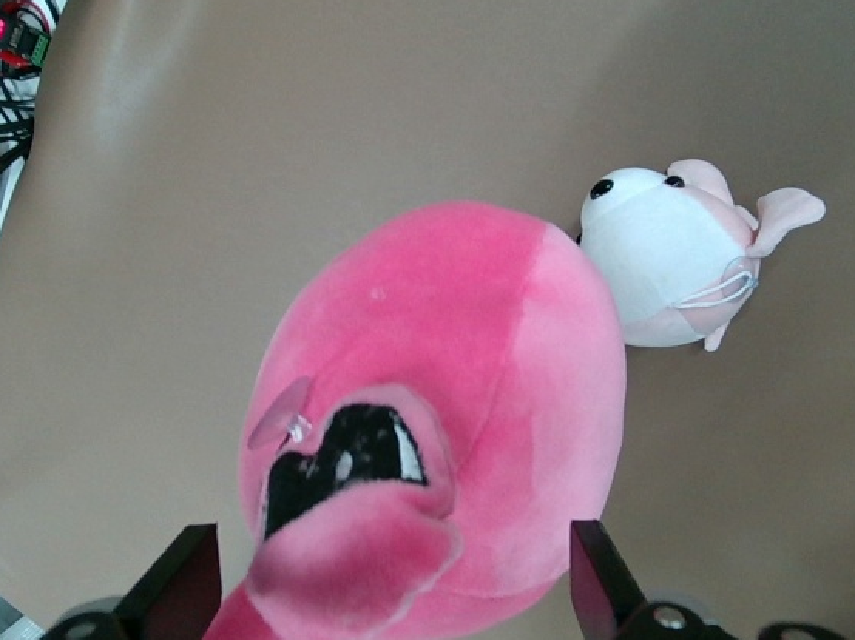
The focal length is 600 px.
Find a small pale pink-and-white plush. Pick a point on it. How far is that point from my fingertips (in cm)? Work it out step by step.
Where the fingertips would meet: at (394, 532), depth ~ 16.4 cm
Small pale pink-and-white plush: at (672, 258), depth ~ 32.8 cm
Ahead = object depth - fingertip depth = 32.8 - 16.4 = 16.4 cm
Right of the fingertips ~ 14.2 cm
Down from the fingertips ~ -9.1 cm
Total distance = sqrt(ahead**2 + right**2 + down**2) = sqrt(16.4**2 + 14.2**2 + (-9.1)**2) = 23.5 cm
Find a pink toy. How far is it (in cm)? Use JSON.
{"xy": [446, 392], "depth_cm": 15.7}
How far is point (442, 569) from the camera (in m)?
0.125
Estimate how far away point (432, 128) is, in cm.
49.9
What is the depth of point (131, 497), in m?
0.846
